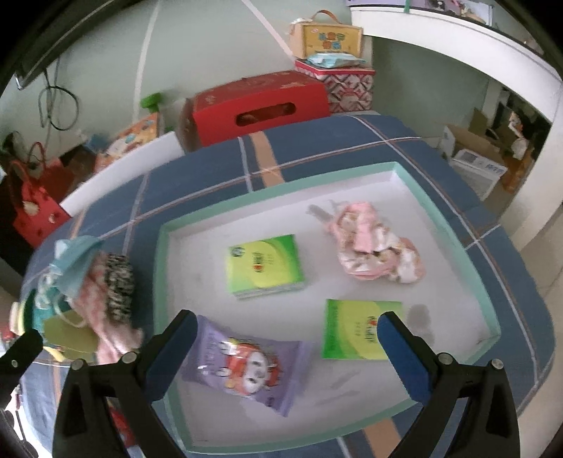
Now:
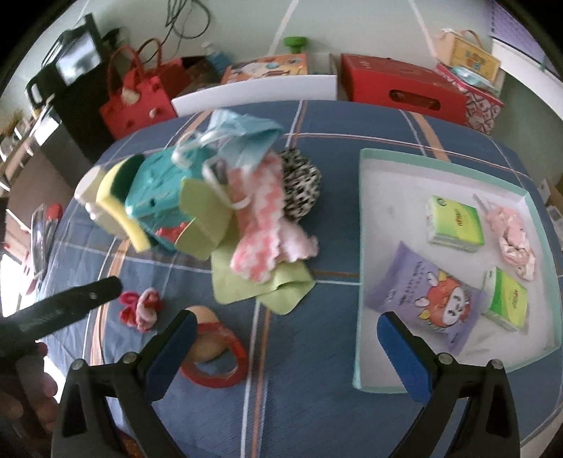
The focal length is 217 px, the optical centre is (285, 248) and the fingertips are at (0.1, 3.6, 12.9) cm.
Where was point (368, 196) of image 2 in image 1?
[178, 269]
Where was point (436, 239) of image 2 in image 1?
[241, 295]
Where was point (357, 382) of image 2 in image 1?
[182, 447]
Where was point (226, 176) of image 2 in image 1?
[71, 302]
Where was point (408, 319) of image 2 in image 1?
[219, 388]
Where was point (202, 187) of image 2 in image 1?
[56, 320]
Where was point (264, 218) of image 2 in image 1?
[96, 330]
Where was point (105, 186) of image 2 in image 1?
[20, 325]
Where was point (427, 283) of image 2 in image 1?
[221, 354]
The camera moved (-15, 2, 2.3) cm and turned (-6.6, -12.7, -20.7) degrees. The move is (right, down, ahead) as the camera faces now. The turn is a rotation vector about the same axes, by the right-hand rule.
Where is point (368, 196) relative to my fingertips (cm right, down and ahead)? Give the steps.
Same point in image 1: (178, 269)
Lens distortion: too large to triangulate
Depth by eye ≈ 21.2 cm
Right of the camera ≈ 8.8 cm
Down from the camera ≈ -5.5 cm
Offset = (right, down, depth) − fingertips = (8.8, -5.5, 21.2) − (0.1, 3.6, 12.9) = (8.7, -9.1, 8.3) cm
Is that point where the fingertips would close? no
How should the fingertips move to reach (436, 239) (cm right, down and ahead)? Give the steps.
Same point in image 1: (241, 295)
Lens distortion: too large to triangulate
Depth by eye ≈ 16.9 cm
Right of the camera ≈ 14.3 cm
Down from the camera ≈ -0.9 cm
Offset = (right, down, depth) − fingertips = (14.3, -0.9, 16.9) − (0.1, 3.6, 12.9) = (14.2, -4.5, 4.0) cm
Is that point where the fingertips would close? no
